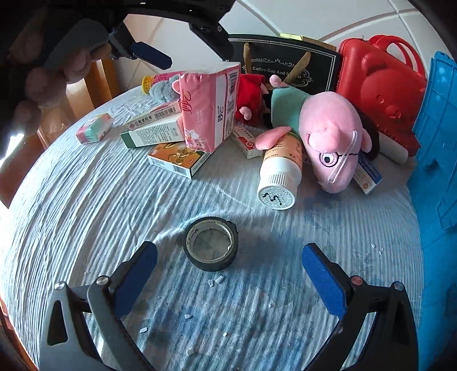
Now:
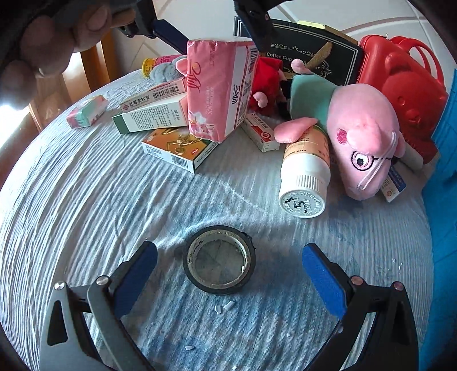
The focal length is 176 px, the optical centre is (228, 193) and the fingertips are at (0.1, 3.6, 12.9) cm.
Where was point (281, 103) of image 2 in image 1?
[265, 114]
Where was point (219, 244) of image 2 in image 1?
[212, 232]
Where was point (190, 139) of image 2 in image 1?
[187, 152]
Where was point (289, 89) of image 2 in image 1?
[270, 101]
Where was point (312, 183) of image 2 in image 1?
[281, 180]
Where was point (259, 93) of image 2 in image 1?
[244, 108]
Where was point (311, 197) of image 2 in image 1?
[281, 191]
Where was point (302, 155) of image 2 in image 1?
[275, 158]
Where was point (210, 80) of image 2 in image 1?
[198, 104]
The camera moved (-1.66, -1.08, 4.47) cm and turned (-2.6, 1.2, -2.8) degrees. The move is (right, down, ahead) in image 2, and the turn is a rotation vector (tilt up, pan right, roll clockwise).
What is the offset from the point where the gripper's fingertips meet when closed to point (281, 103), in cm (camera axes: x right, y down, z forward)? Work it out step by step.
Same point in image 1: (265, 114)
Lens distortion: too large to triangulate
Depth ≈ 26.4 cm
Right of the camera ≈ 9.1 cm
Down from the camera ≈ -15.4 cm
From the fingertips = (right, down, depth) − fingertips = (9.1, -15.4, 26.4) − (0.1, 3.6, 12.9) = (9.0, -19.0, 13.5) cm
Between the fingers? no
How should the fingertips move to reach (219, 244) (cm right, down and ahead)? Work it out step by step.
Same point in image 1: (212, 232)
Lens distortion: small
Without the rotation = (212, 232) rotated by (2.6, -1.2, 2.8) degrees = (207, 223)
Shift in y = 223 − 244 = -21 px
Pixels from centre = 223 − 193 = 30 px
Depth = (focal length × move down − pixels from centre × move ahead) / shift = (176 × (-1.08) − 30 × 4.47) / (-21) = (-190.08 − 134.1) / (-21) = -324.18 / (-21) = 15.4 cm
Right of the camera ≈ -0.7 cm
Down from the camera ≈ 4.6 cm
From the fingertips = (right, down, depth) − fingertips = (-0.7, 4.6, 15.4) − (0.1, 3.6, 12.9) = (-0.8, 1.0, 2.5) cm
Between the fingers? no
